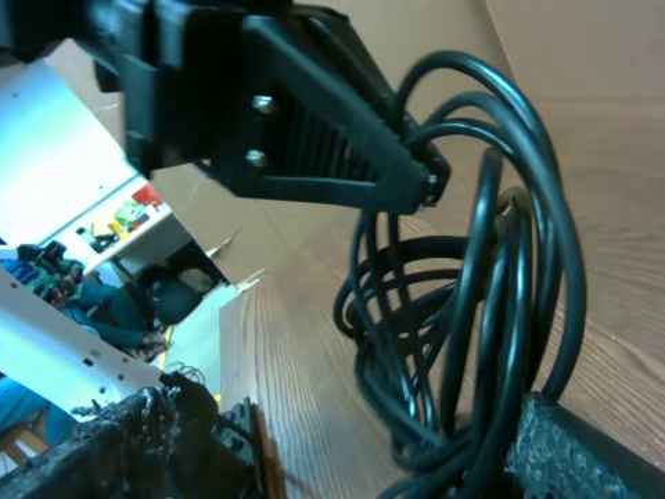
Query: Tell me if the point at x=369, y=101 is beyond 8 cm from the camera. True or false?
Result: true
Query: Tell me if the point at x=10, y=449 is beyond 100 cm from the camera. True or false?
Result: true
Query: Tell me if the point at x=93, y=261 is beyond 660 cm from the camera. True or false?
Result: false
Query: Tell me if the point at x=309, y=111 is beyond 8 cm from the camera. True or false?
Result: true
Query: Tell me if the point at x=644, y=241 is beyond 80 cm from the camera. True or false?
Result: false
